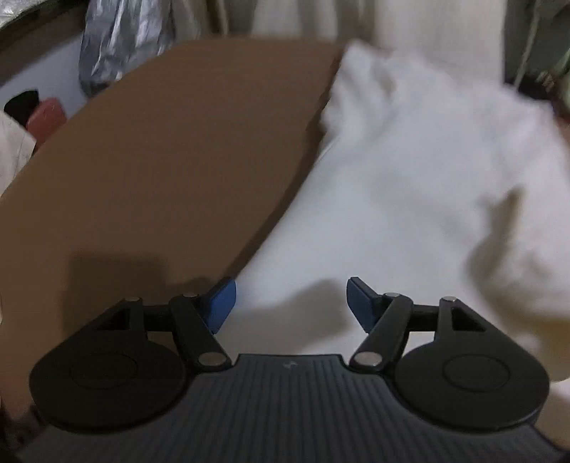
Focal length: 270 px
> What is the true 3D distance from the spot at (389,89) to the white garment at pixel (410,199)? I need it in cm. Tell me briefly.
It comes to 20.6 cm.
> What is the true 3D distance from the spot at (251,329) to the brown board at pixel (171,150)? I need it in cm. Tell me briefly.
It comes to 24.6 cm.
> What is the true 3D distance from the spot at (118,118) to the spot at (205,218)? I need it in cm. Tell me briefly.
It comes to 29.1 cm.
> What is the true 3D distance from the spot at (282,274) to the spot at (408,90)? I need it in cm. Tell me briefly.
It comes to 33.8 cm.
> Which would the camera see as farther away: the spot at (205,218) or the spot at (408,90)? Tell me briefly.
The more distant is the spot at (408,90).
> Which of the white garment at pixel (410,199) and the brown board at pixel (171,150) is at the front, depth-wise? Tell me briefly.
The white garment is nearer the lens.
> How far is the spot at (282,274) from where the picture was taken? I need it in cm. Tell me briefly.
20.6 cm.
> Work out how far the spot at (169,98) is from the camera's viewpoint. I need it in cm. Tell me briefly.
About 37.4 cm from the camera.
